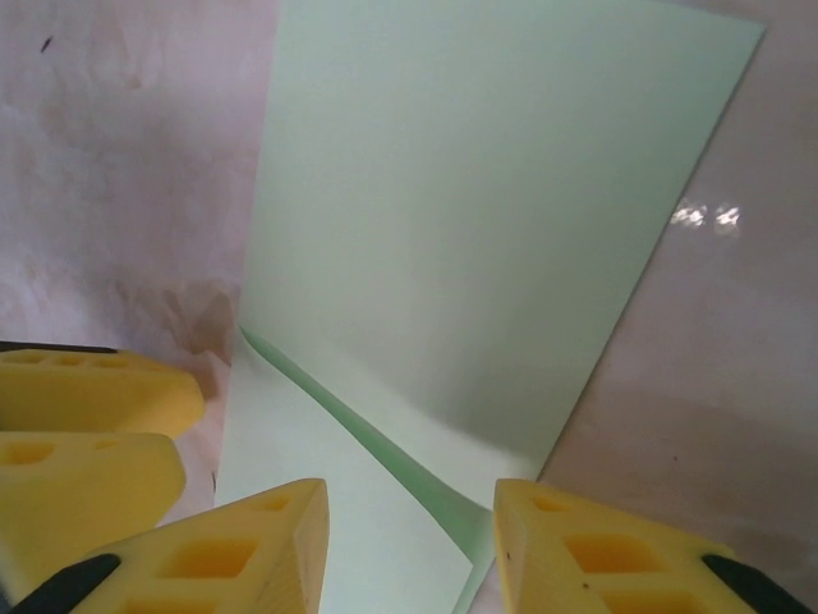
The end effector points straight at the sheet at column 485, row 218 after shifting 0.014 m to the right and 0.047 m up.
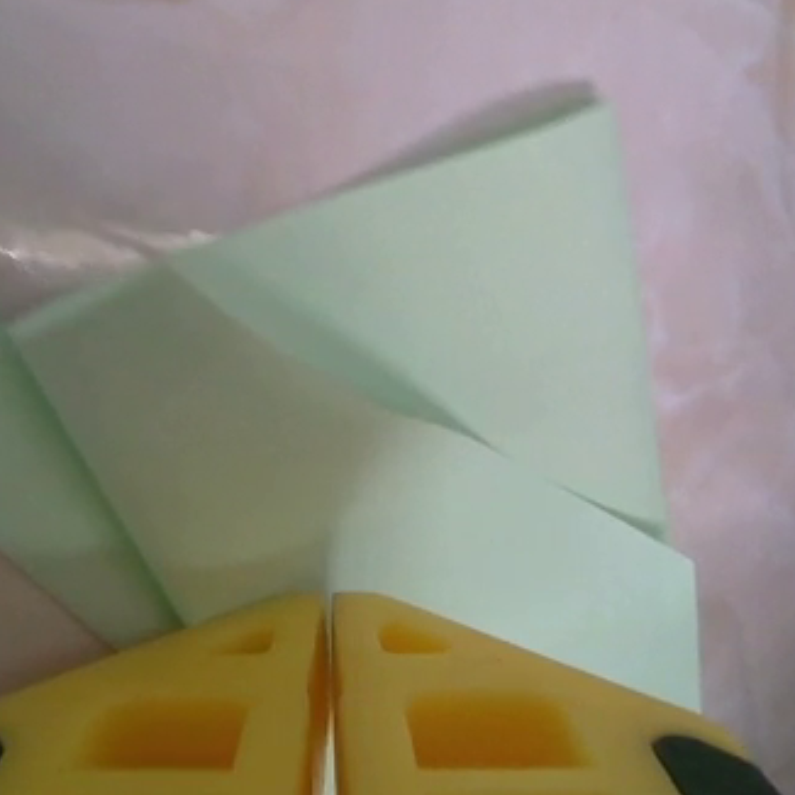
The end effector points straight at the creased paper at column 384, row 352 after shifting 0.006 m to the right and 0.023 m up.
